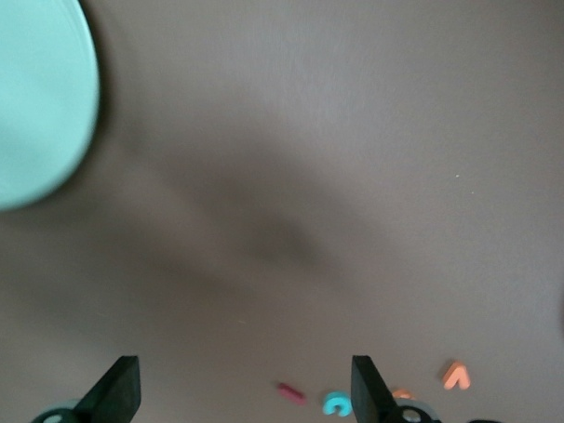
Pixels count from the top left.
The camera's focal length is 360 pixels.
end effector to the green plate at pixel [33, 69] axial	10.5 cm
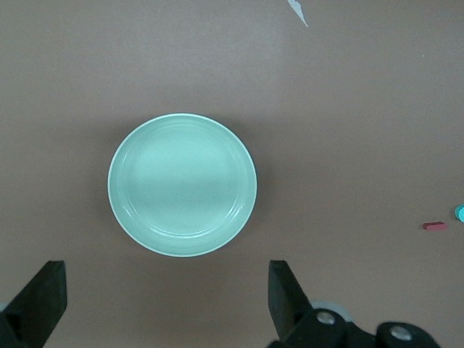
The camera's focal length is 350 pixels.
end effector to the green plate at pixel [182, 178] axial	31.5 cm
